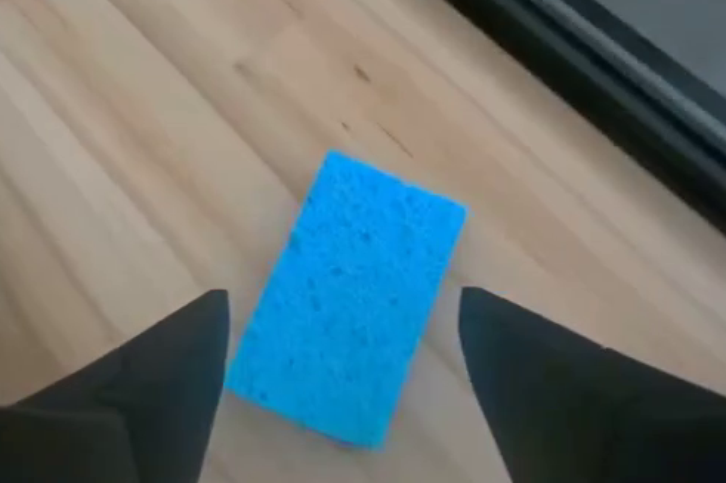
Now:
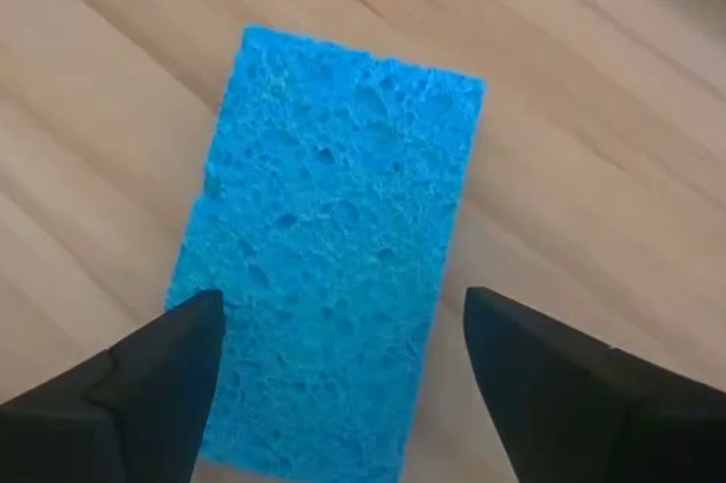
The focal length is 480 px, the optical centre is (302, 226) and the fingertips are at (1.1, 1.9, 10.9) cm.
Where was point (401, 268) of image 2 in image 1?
[403, 311]
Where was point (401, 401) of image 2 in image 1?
[392, 393]
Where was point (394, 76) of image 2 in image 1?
[413, 196]
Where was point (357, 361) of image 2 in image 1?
[368, 364]
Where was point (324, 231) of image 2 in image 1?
[358, 282]
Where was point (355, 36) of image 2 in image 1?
[393, 166]
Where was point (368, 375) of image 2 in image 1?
[374, 375]
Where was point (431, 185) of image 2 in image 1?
[426, 265]
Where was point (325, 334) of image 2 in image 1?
[352, 344]
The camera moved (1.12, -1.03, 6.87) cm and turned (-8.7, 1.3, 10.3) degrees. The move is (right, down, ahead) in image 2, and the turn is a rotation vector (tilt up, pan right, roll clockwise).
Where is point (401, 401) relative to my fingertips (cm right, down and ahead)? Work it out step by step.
In image 1: (392, 393)
Lens distortion: small
Corrected for the turn = (392, 393) rotated by (8.7, -1.3, -10.3) degrees = (399, 298)
Disparity in y = 298 − 401 = -103 px
Pixels from centre = 298 − 226 = 72 px
Depth = (focal length × move down − pixels from centre × move ahead) ÷ disparity = (480 × (-1.03) − 72 × 6.87) ÷ (-103) = (-494.4 − 494.64) ÷ (-103) = -989.04 ÷ (-103) = 9.6 cm
Right of the camera = (x − centre x) × depth ÷ focal length = (401 − 302) × 9.6 ÷ 480 = 2.0 cm
Down from the camera = (y − centre y) × depth ÷ focal length = (401 − 226) × 9.6 ÷ 480 = 3.5 cm
From the fingertips = (right, down, depth) − fingertips = (2.0, 3.5, 9.6) − (1.1, 1.9, 10.9) = (0.9, 1.6, -1.3) cm
Would the fingertips close on that exact spot? maybe
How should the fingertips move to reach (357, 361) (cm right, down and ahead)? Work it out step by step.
In image 1: (368, 364)
Lens distortion: small
Corrected for the turn = (368, 364) rotated by (8.7, -1.3, -10.3) degrees = (372, 275)
Disparity in y = 275 − 361 = -86 px
Pixels from centre = 275 − 226 = 49 px
Depth = (focal length × move down − pixels from centre × move ahead) ÷ disparity = (480 × (-1.03) − 49 × 6.87) ÷ (-86) = (-494.4 − 336.63) ÷ (-86) = -831.03 ÷ (-86) = 9.7 cm
Right of the camera = (x − centre x) × depth ÷ focal length = (357 − 302) × 9.7 ÷ 480 = 1.1 cm
Down from the camera = (y − centre y) × depth ÷ focal length = (361 − 226) × 9.7 ÷ 480 = 2.7 cm
From the fingertips = (right, down, depth) − fingertips = (1.1, 2.7, 9.7) − (1.1, 1.9, 10.9) = (0.0, 0.8, -1.2) cm
Would the fingertips close on that exact spot? yes
